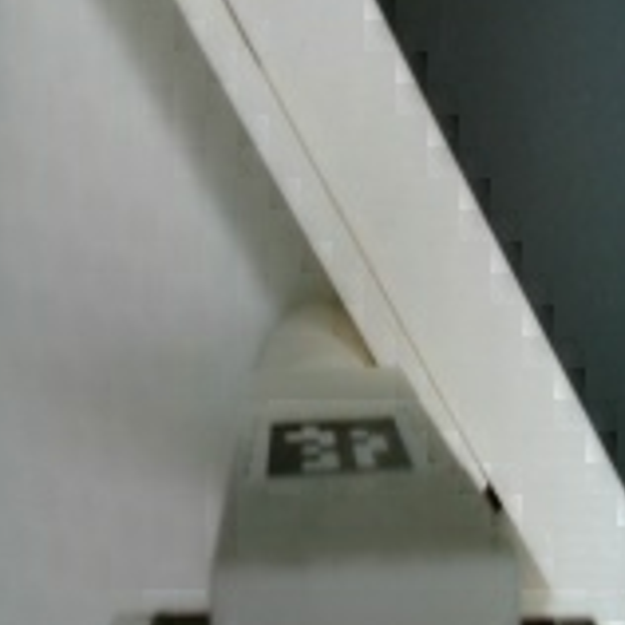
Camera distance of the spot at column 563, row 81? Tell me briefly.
Close to 16.3 centimetres.
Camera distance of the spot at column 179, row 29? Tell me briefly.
Close to 15.3 centimetres.
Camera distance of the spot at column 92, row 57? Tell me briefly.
Close to 15.3 centimetres.
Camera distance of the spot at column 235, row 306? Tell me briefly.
Close to 16.3 centimetres.
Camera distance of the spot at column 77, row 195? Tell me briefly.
Close to 15.7 centimetres.
